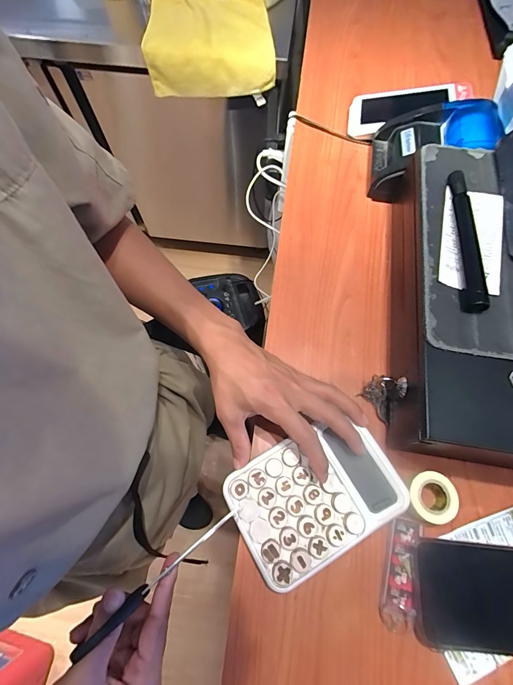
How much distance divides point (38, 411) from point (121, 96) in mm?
1168

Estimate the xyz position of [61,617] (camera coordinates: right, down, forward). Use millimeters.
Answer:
(-614, 865, 1026)

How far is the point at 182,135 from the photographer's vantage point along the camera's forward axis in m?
1.05

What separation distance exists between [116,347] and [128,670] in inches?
9.40

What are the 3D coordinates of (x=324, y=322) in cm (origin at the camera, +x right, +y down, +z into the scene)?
(8.4, -2.4, 40.2)

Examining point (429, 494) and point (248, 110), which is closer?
point (429, 494)

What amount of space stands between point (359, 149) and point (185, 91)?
1.618ft

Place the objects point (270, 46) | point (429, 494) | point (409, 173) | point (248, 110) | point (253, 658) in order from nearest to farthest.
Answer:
1. point (253, 658)
2. point (429, 494)
3. point (409, 173)
4. point (270, 46)
5. point (248, 110)

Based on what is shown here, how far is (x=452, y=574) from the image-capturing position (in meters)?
0.30

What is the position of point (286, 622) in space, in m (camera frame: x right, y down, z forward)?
(0.027, 0.251, 0.293)

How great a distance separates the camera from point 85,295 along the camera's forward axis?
0.717ft

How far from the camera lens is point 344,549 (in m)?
0.29

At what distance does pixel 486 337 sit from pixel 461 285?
0.178 feet

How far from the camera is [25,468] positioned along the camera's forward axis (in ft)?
0.62

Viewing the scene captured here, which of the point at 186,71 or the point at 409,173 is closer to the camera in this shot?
the point at 409,173

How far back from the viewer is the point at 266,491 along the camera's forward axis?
307 mm

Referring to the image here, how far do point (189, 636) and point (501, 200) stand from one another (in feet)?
4.26

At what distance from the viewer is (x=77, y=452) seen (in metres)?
0.22

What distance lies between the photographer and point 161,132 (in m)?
1.07

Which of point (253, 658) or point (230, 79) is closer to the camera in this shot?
point (253, 658)

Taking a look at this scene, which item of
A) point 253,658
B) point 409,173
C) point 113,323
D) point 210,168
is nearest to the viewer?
point 113,323

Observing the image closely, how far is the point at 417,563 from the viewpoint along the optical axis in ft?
0.99
